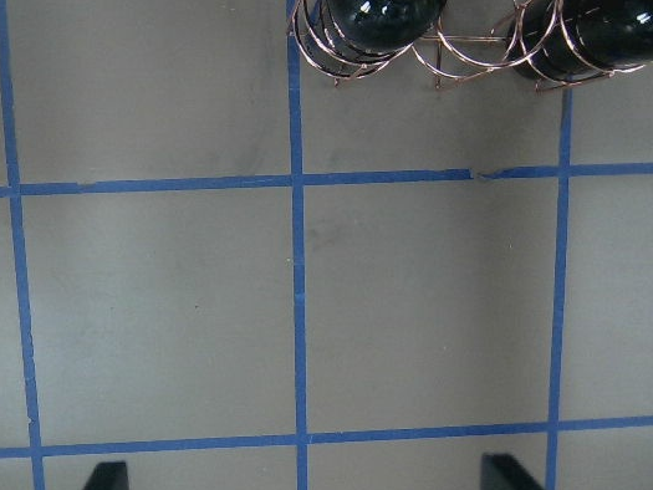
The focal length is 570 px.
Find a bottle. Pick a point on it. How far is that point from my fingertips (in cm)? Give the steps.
Where the fingertips would meet: at (301, 469), depth ≈ 16.0 cm
Bottle: at (383, 1), depth ≈ 31.6 cm
Ahead = object depth − fingertip depth = 31.6 − 16.0 = 15.6 cm
Right of the fingertips ≈ 5.6 cm
Down from the fingertips ≈ -19.9 cm
Straight-line distance = √(ahead² + right² + down²) = √(15.6² + 5.6² + (-19.9)²) = 25.9 cm
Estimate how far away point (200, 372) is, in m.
0.524
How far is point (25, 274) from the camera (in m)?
0.506
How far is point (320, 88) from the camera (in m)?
0.491
